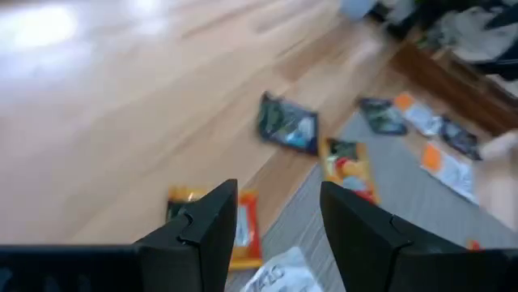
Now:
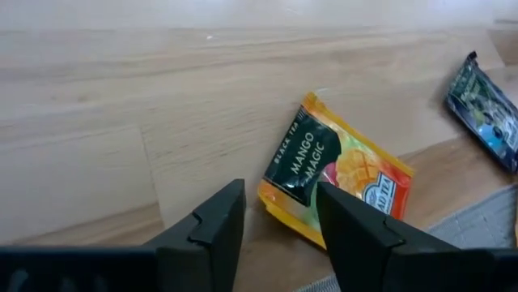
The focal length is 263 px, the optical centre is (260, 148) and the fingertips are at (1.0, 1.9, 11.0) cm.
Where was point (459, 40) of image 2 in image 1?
[255, 87]
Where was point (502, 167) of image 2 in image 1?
[308, 152]
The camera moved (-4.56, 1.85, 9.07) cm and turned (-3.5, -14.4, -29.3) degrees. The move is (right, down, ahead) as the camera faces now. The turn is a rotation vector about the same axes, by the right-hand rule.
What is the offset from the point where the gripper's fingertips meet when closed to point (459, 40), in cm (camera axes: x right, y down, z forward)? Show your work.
Match in image 1: (255, 87)
Lens distortion: small
With the camera's turn undone = (255, 87) rotated by (3.5, 14.4, 29.3) degrees = (357, 90)
Shift in x = 357 - 459 = -102 px
Pixels from centre = 357 - 260 = 97 px
Depth = (focal length · move right - pixels from centre · move ahead) / shift = (263 · (-4.56) - 97 · 9.07) / (-102) = (-1199.28 - 879.79) / (-102) = -2079.07 / (-102) = 20.4 cm
Right of the camera ≈ 15.6 cm
Down from the camera ≈ -8.5 cm
Offset = (right, down, depth) - fingertips = (15.6, -8.5, 20.4) - (1.0, 1.9, 11.0) = (14.6, -10.4, 9.4) cm
If I closed now, would that point be between the fingertips? no
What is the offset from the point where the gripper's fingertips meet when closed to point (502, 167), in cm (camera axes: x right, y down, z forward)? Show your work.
Match in image 1: (308, 152)
Lens distortion: small
With the camera's turn undone = (308, 152) rotated by (3.5, 14.4, 29.3) degrees = (373, 178)
Shift in x = 373 - 502 = -129 px
Pixels from centre = 373 - 260 = 113 px
Depth = (focal length · move right - pixels from centre · move ahead) / shift = (263 · (-4.56) - 113 · 9.07) / (-129) = (-1199.28 - 1024.91) / (-129) = -2224.19 / (-129) = 17.2 cm
Right of the camera ≈ 16.0 cm
Down from the camera ≈ 1.3 cm
Offset = (right, down, depth) - fingertips = (16.0, 1.3, 17.2) - (1.0, 1.9, 11.0) = (15.0, -0.6, 6.2) cm
If I closed now, would that point be between the fingertips? no
